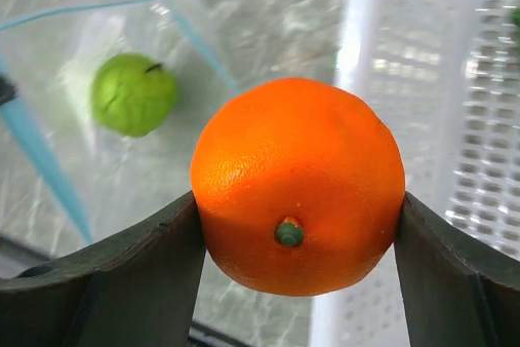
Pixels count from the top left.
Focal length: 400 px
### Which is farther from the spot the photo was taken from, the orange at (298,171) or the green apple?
The green apple

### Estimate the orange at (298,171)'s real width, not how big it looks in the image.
Around 2.6 in

